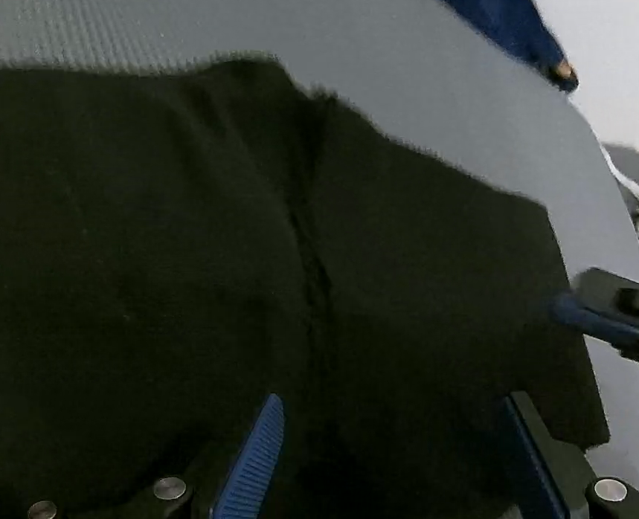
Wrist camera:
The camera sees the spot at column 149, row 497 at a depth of 8 cm.
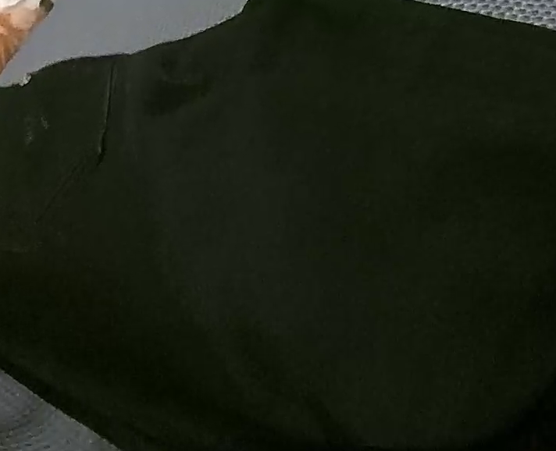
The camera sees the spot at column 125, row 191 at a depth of 20 cm.
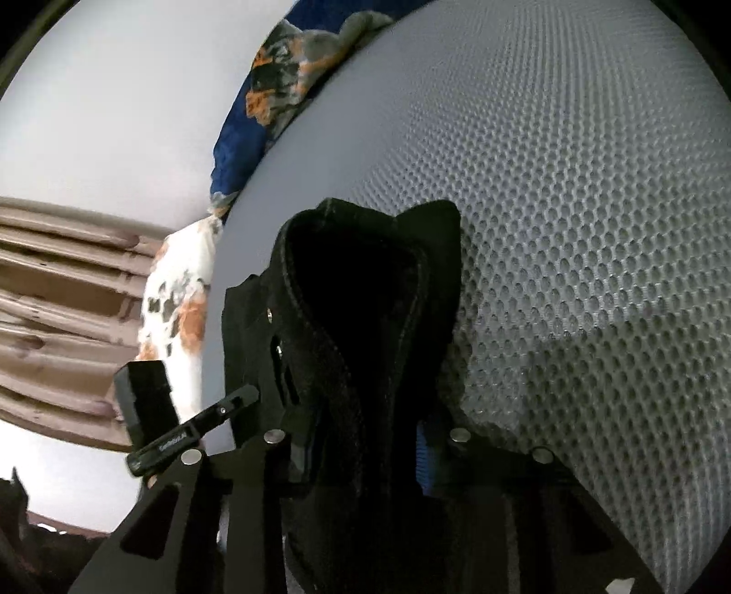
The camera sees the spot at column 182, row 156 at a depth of 58 cm.
